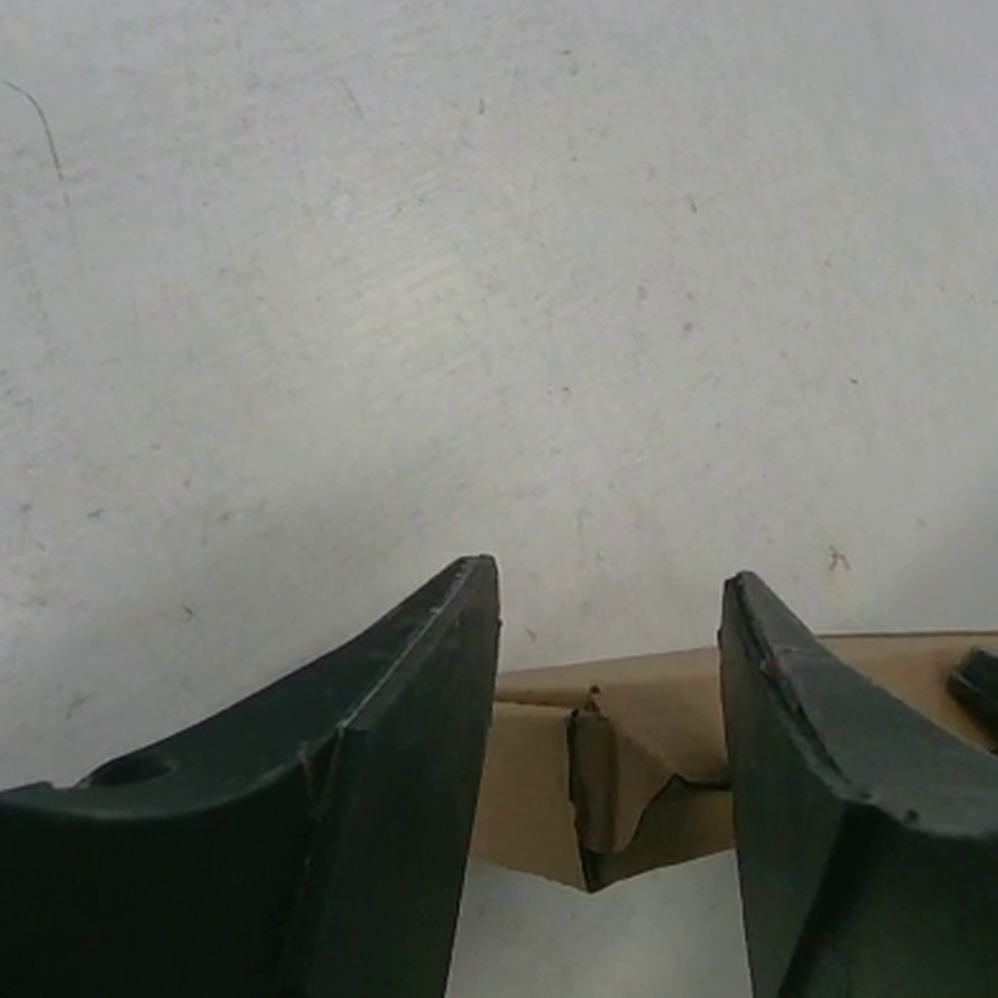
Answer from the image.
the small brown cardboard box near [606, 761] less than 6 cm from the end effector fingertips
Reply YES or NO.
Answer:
YES.
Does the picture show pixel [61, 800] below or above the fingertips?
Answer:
Below.
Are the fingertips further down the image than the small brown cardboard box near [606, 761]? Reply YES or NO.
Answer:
NO.
